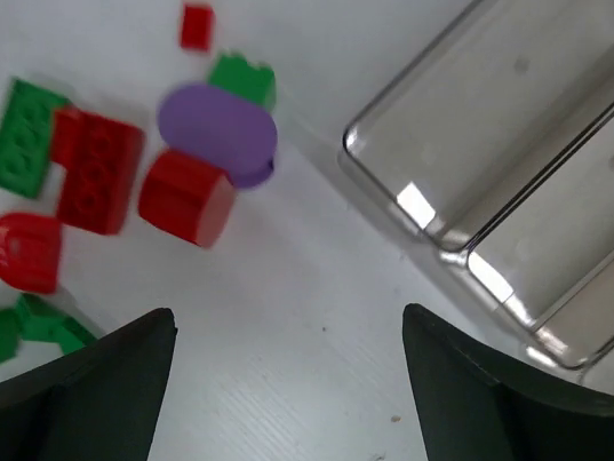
If someone blew on the green brick at pixel (18, 161) from the side facing the middle of the photo, which way would it drift in the image, left or right?
[1] right [2] left
=> 2
Calling sorted(objects, key=lambda o: o.y) on pixel coordinates with y pointing down, which is last, the green brick at pixel (18, 161) or the small red lego at pixel (199, 16)?
[1] the green brick [2] the small red lego
=> 1
Someone behind the camera is looking at the green brick at pixel (18, 161). Which way should they turn their head to see the small red lego at pixel (199, 16), left or right?
[1] left [2] right
=> 2
Is the gripper's horizontal pixel coordinate smaller or larger than the small red lego at pixel (199, 16)'s, when x is measured from the left edge of the camera image?
[1] larger [2] smaller
=> 1
